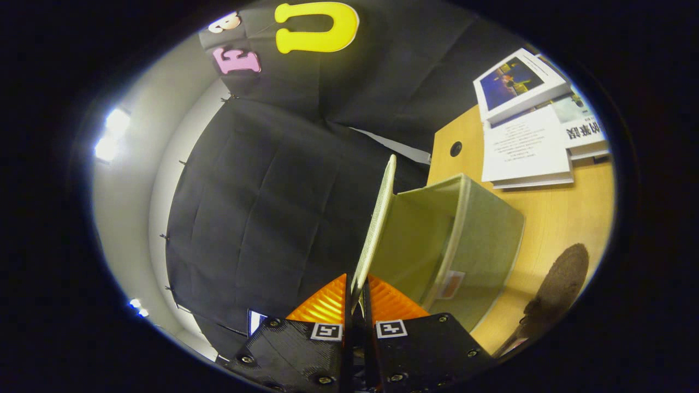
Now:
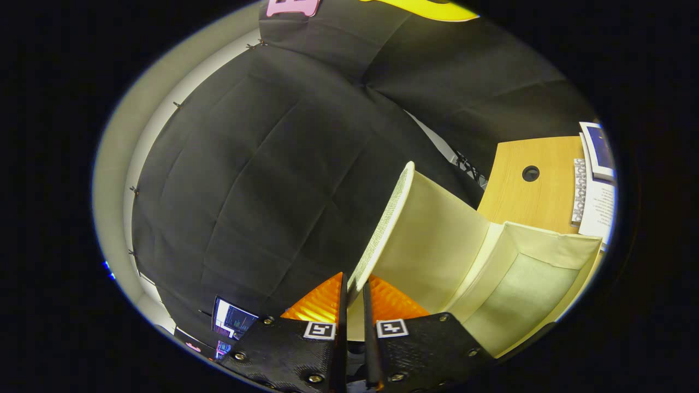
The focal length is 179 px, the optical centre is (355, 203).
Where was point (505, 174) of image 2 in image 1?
[440, 157]
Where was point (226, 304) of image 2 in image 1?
[258, 319]
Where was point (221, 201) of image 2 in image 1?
[240, 232]
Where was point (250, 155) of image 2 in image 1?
[255, 194]
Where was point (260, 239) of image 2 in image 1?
[277, 257]
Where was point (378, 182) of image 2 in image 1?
[355, 195]
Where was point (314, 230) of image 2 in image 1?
[316, 242]
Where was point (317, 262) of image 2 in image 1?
[325, 268]
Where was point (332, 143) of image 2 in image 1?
[311, 173]
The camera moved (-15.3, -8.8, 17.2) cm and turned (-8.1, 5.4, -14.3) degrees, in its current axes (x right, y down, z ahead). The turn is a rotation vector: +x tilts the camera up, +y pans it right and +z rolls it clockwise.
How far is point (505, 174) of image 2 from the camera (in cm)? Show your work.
Match in image 1: (440, 157)
Lens distortion: too large to triangulate
Depth ≈ 39.2 cm
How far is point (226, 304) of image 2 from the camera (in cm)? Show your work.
Match in image 1: (258, 319)
Lens distortion: too large to triangulate
Depth ≈ 59.8 cm
